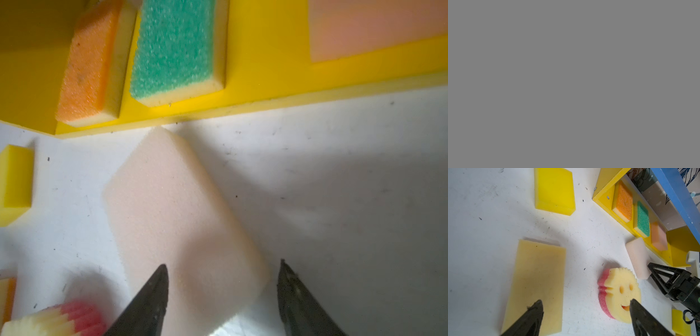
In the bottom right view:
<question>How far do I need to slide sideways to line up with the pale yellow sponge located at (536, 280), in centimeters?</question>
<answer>6.7 centimeters left</answer>
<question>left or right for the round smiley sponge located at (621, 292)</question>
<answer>Right</answer>
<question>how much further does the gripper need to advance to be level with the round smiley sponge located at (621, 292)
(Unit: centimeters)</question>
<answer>8.6 centimeters</answer>
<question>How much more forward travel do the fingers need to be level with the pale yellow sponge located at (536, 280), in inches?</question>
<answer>1.7 inches</answer>
